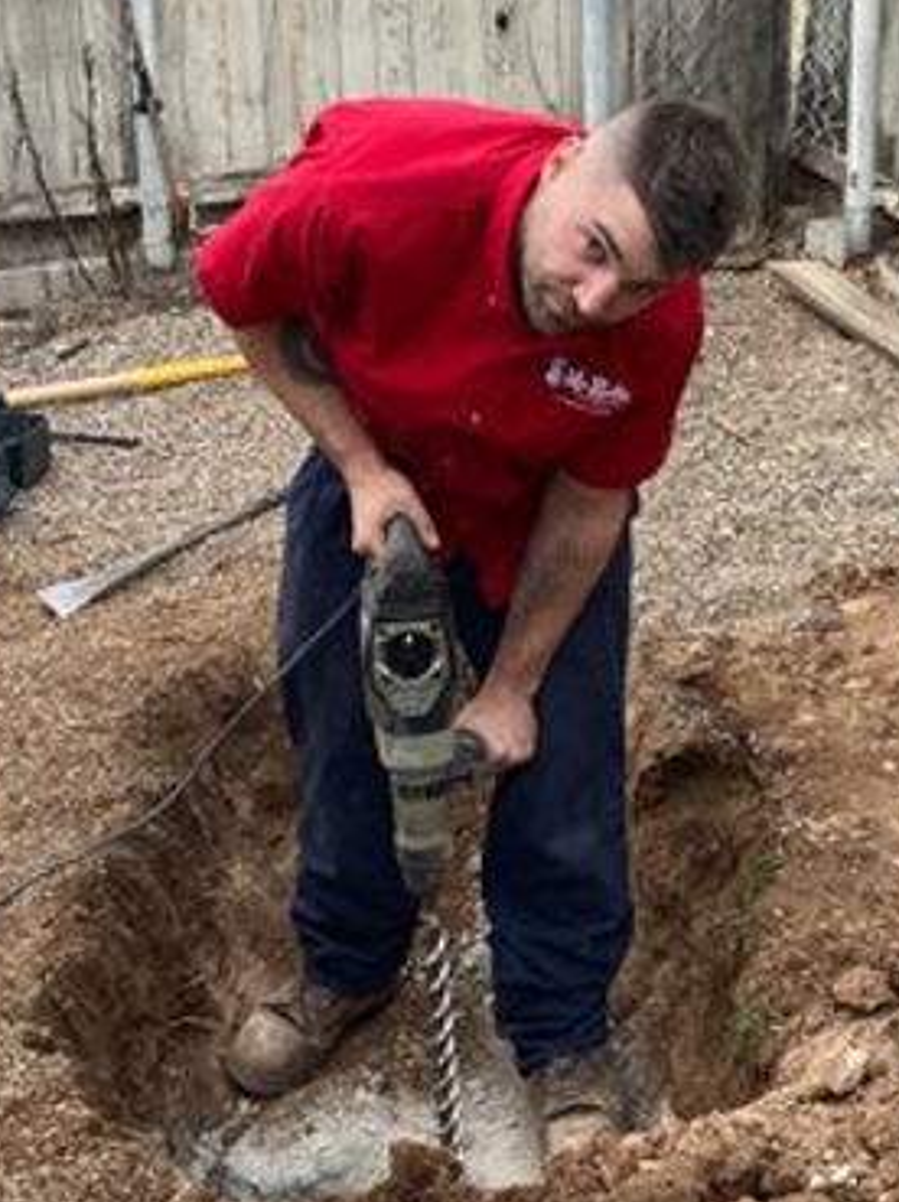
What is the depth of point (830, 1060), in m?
3.805
